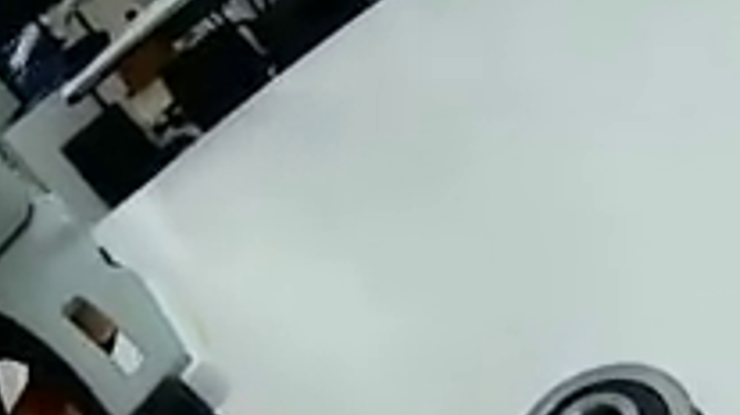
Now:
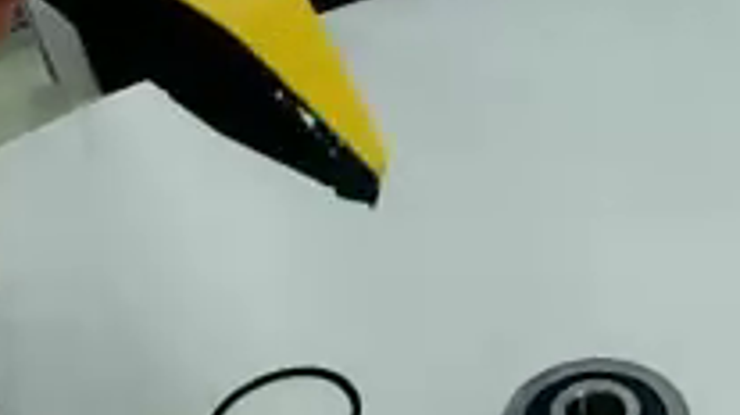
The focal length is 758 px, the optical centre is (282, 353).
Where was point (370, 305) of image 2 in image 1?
[374, 374]
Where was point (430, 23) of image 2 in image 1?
[372, 61]
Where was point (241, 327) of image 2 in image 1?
out of view
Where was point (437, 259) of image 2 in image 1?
[428, 307]
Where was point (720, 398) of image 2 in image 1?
[724, 367]
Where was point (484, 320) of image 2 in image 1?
[482, 357]
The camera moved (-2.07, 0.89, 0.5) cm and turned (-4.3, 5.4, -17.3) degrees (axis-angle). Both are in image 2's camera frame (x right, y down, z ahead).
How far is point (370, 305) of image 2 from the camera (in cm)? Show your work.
In image 1: (374, 374)
Lens distortion: small
Without the rotation = (374, 374) rotated by (4.3, -5.4, 17.3) degrees = (301, 334)
Parallax in x = 301 - 370 = -69 px
Pixels from centre = 301 - 282 = 19 px
Depth = (focal length · move right - pixels from centre · move ahead) / parallax = (758 · (-2.07) - 19 · 0.5) / (-69) = (-1569.06 - 9.5) / (-69) = -1578.56 / (-69) = 22.9 cm
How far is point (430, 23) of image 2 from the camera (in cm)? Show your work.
In image 1: (372, 61)
Lens distortion: too large to triangulate
Depth ≈ 49.7 cm
